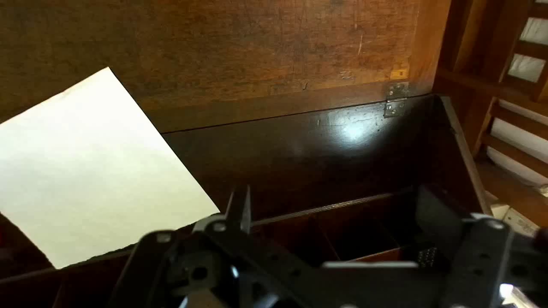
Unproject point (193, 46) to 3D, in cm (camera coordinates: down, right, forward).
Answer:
(-15.6, -11.7, 44.8)

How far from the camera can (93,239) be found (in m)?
0.560

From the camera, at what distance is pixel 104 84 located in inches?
17.45

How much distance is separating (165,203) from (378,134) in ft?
1.379

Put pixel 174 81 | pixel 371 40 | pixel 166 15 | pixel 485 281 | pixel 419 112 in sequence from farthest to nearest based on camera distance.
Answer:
pixel 419 112
pixel 371 40
pixel 174 81
pixel 166 15
pixel 485 281

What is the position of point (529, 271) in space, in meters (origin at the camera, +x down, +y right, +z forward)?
(0.041, 0.090, 0.111)

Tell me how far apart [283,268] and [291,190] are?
21.27 inches

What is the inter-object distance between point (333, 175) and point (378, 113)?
149mm

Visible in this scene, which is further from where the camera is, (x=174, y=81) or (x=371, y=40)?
(x=371, y=40)

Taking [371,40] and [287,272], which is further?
[371,40]

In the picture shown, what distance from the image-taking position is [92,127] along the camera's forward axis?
0.467 m

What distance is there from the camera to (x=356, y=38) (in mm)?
505

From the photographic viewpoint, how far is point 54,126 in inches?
17.79

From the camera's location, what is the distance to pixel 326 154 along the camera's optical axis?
0.604 meters

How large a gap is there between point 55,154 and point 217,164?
0.242m

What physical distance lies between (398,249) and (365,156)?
184 mm

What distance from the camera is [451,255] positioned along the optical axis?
0.419 ft

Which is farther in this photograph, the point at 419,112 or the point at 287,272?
the point at 419,112

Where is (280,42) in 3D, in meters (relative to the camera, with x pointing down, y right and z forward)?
(-0.172, 0.006, 0.476)

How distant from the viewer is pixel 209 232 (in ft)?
0.371

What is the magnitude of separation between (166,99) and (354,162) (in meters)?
0.372

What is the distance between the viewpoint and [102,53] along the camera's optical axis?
16.67 inches

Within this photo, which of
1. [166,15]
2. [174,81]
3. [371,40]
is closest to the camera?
[166,15]
